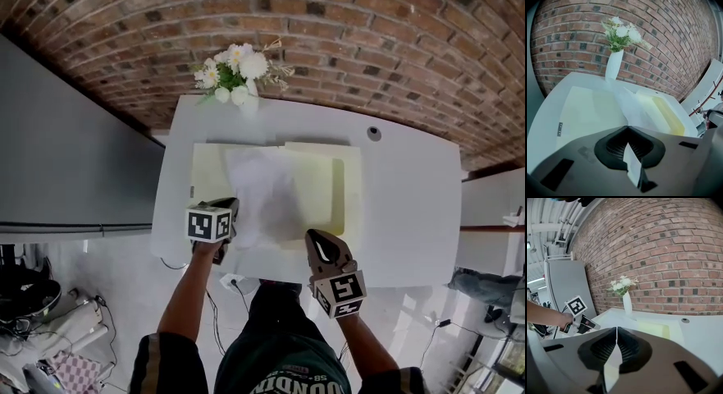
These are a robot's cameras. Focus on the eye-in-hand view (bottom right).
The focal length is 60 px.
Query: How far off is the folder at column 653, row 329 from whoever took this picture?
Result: The estimated depth of the folder at column 653, row 329 from the camera is 30.0 centimeters.
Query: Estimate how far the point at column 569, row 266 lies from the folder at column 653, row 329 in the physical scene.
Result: A straight line from the folder at column 653, row 329 to the point at column 569, row 266 would be 106.2 centimeters long.
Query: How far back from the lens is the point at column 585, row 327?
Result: The point at column 585, row 327 lies at roughly 20.4 centimeters from the camera.
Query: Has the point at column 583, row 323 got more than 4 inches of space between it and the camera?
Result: Yep.
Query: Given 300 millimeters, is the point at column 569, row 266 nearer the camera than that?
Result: Nope.
